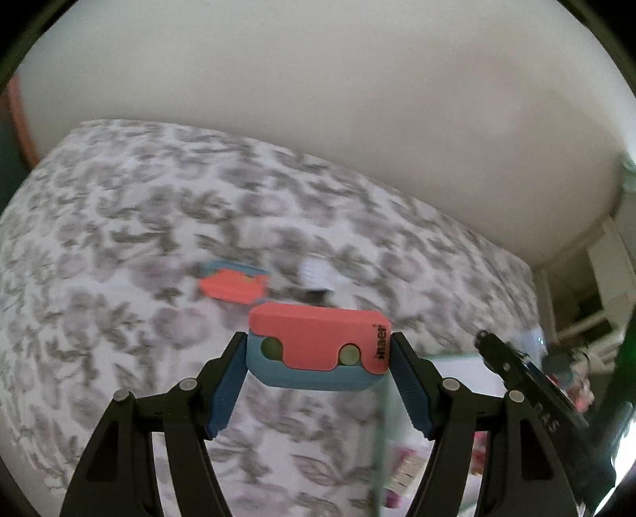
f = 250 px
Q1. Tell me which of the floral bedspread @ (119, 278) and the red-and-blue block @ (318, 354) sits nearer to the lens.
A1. The red-and-blue block

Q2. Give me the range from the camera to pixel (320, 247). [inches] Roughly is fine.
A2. Around 12 inches

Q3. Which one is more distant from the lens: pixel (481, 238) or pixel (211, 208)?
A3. Pixel (481, 238)

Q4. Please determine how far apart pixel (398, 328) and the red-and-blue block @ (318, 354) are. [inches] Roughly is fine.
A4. Around 8 inches

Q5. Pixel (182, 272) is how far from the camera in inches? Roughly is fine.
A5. Around 10 inches

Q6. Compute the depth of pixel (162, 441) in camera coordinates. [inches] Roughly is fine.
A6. Around 6 inches

